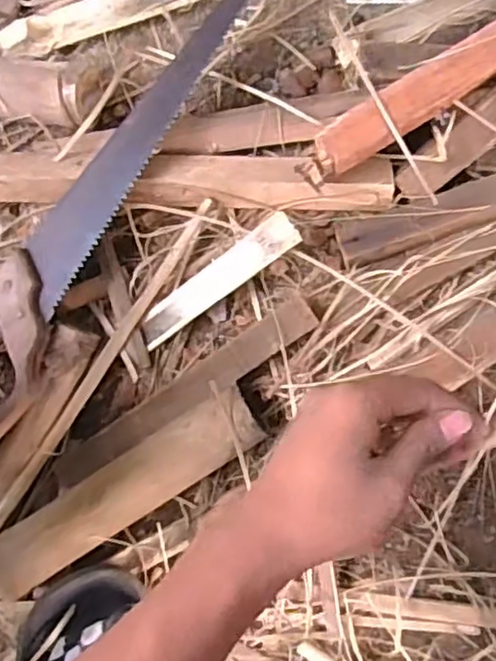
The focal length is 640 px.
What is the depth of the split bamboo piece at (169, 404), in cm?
51.7
